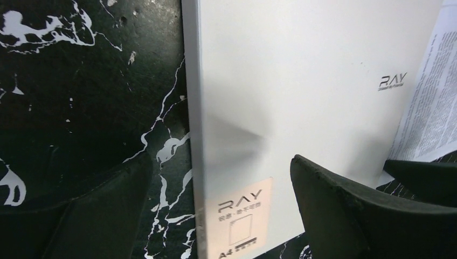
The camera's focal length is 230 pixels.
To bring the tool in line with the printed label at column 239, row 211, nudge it right.
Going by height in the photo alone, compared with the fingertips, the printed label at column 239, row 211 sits lower.
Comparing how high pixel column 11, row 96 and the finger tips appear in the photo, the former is higher.
